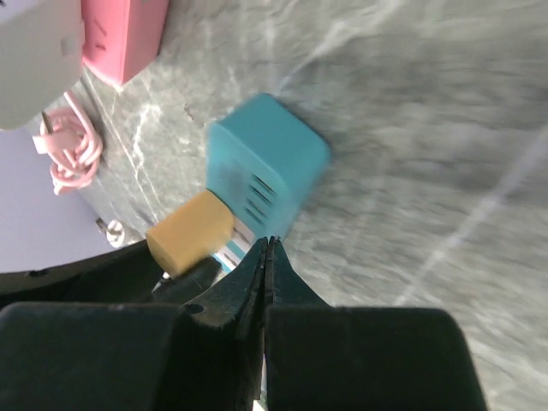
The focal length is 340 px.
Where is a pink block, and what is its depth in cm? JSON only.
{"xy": [124, 34], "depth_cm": 14.9}
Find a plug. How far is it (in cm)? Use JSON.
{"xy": [190, 231], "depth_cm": 18.2}
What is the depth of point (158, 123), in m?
0.251
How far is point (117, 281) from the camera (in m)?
0.192
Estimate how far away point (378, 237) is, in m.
0.181
